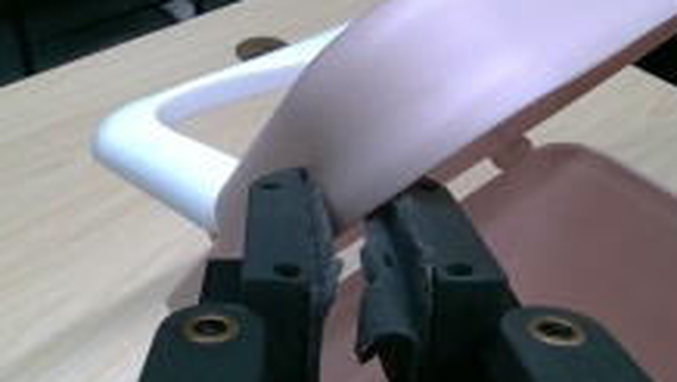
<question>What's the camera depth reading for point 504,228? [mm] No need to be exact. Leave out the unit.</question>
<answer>324</answer>
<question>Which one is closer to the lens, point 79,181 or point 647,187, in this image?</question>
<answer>point 647,187</answer>
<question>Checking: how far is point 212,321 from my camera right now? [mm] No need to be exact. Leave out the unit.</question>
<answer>71</answer>
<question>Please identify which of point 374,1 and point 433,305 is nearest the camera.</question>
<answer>point 433,305</answer>
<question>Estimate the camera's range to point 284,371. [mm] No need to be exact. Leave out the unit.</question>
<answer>76</answer>
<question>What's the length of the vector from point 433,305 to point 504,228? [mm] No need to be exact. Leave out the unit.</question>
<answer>257</answer>
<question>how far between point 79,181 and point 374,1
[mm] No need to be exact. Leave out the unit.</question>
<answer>359</answer>
